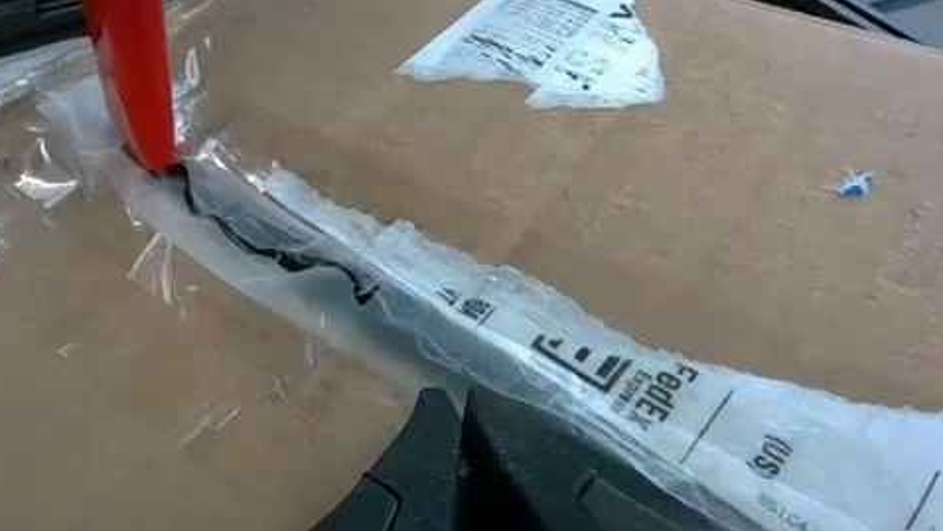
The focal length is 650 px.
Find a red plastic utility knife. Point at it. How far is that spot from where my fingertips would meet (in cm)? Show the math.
Where the fingertips would meet: pixel (471, 424), depth ≈ 10.9 cm
Red plastic utility knife: pixel (123, 2), depth ≈ 13.5 cm
Forward = object depth - fingertip depth = 13.5 - 10.9 = 2.6 cm
Right of the fingertips ≈ -7.1 cm
Down from the fingertips ≈ -8.4 cm
Distance = sqrt(forward^2 + right^2 + down^2) = sqrt(2.6^2 + (-7.1)^2 + (-8.4)^2) = 11.3 cm
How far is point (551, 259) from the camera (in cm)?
12.9
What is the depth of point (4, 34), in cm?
41.1
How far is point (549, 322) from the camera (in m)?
0.120
